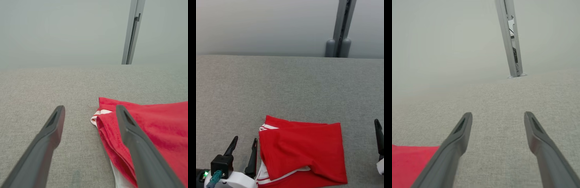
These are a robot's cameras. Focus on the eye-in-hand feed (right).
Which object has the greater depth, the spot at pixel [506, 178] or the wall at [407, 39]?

wall at [407, 39]

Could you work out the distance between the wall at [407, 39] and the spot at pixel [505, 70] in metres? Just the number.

0.516

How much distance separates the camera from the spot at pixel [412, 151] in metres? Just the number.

0.199

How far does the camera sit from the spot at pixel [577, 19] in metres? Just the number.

0.478

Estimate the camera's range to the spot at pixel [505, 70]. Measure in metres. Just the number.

0.663

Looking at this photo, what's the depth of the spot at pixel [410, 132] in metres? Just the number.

0.289

